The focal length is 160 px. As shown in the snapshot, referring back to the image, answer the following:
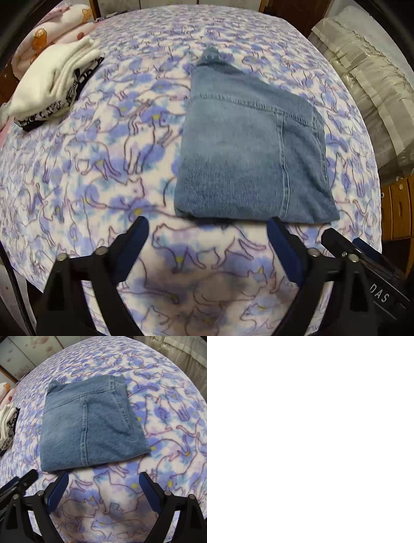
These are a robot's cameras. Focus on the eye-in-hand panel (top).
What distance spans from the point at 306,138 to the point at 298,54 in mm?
424

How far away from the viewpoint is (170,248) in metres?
0.184

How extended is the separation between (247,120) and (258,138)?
1.49 inches

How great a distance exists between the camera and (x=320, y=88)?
32.3 centimetres

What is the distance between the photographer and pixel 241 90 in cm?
28.3

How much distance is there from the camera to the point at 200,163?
0.690ft

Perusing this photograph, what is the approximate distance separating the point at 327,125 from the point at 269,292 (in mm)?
352

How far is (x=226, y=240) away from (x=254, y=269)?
0.059 meters

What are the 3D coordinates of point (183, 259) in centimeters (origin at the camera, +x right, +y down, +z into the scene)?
(-3.0, 10.7, 18.0)

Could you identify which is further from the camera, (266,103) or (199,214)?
(266,103)

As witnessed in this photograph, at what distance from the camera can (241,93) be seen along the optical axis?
0.917ft

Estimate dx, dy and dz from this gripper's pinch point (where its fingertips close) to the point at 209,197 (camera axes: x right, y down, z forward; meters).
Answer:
(0.003, -0.006, 0.069)

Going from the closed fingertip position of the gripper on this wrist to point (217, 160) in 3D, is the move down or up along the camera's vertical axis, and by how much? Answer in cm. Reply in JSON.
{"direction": "up", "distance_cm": 5.4}

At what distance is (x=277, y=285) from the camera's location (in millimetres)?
172

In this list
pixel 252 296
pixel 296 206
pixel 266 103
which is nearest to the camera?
pixel 252 296

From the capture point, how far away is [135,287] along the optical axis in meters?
0.159

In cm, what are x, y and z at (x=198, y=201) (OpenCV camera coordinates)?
(-1.1, 3.4, 19.8)

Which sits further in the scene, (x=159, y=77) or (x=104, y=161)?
(x=159, y=77)

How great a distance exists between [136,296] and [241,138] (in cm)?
27.8

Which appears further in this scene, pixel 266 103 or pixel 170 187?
pixel 266 103

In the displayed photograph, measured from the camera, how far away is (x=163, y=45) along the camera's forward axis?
35.3cm

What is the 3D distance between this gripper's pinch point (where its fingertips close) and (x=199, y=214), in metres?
0.070

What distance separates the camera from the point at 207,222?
20.0 cm

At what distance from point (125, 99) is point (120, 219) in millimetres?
235

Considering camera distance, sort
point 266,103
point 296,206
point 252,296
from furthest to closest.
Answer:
point 266,103 → point 296,206 → point 252,296

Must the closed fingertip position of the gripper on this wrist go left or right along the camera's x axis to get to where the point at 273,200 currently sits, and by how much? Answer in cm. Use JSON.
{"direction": "right", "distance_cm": 9.5}

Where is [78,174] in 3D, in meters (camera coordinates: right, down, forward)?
(-0.220, -0.001, 0.207)
